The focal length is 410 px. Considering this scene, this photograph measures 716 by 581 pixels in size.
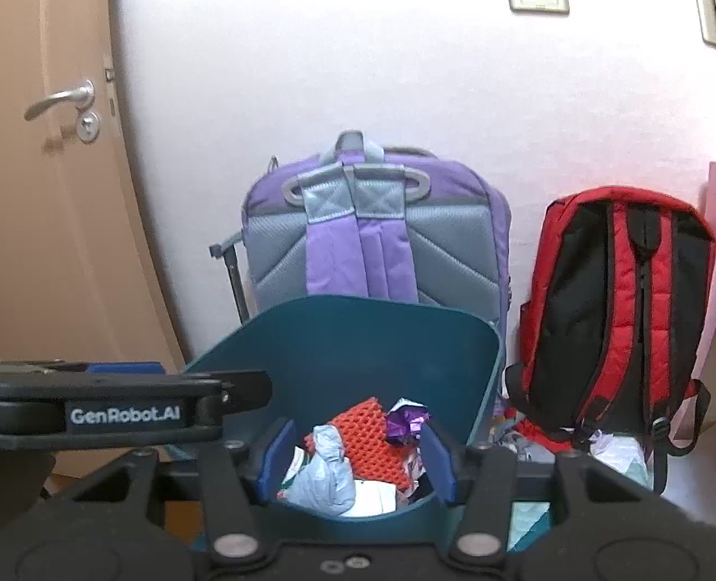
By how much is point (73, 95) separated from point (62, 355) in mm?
602

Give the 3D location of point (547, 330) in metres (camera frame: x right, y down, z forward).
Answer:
(0.252, 0.050, 0.504)

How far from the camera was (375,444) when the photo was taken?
36.9cm

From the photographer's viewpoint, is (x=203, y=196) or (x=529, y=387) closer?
(x=529, y=387)

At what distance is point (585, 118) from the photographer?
464 millimetres

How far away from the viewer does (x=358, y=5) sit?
1.611ft

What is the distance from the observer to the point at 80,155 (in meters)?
0.595

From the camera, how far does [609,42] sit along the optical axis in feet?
1.320

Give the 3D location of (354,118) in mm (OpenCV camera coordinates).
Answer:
(-6, -256, 570)

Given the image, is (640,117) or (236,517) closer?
(236,517)

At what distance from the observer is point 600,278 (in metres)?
0.469

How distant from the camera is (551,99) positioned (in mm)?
470

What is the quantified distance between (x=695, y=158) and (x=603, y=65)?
0.189 m

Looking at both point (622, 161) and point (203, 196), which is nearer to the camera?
point (622, 161)

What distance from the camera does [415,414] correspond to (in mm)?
353

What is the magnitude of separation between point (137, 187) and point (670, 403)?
1002 millimetres

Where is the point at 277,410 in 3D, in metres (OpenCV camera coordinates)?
(-0.083, 0.122, 0.402)

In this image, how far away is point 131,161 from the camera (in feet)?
2.312

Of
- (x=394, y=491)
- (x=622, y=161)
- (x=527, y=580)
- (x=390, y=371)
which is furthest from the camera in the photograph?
(x=622, y=161)

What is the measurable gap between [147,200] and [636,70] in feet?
2.870

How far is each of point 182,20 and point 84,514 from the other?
2.540 feet

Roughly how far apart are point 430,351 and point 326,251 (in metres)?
0.142

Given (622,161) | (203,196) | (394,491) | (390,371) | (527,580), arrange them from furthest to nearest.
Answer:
1. (203,196)
2. (622,161)
3. (390,371)
4. (394,491)
5. (527,580)
